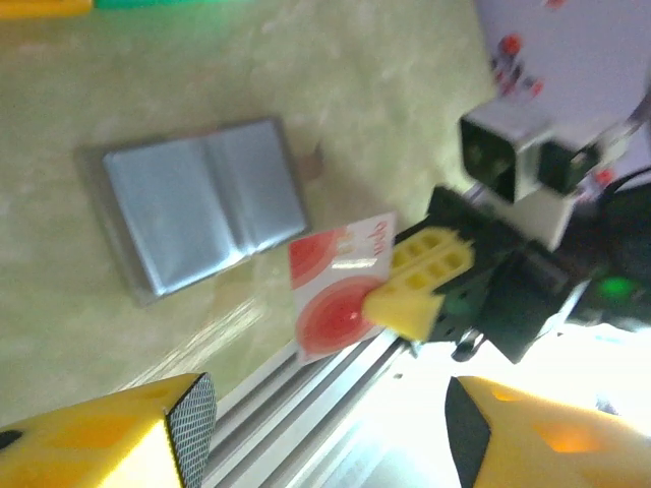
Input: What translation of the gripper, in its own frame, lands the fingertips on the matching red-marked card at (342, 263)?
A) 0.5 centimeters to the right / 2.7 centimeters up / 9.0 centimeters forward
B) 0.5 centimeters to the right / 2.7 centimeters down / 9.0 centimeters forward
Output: B) 0.5 centimeters to the right / 2.7 centimeters down / 9.0 centimeters forward
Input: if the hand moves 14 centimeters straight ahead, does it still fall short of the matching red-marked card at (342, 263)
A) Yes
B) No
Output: B) No
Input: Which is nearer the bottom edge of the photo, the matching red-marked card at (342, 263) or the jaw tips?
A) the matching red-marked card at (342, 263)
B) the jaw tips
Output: B) the jaw tips
